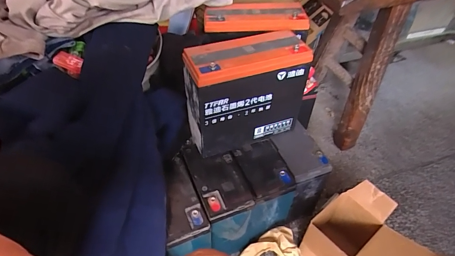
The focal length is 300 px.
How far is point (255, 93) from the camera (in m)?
0.462
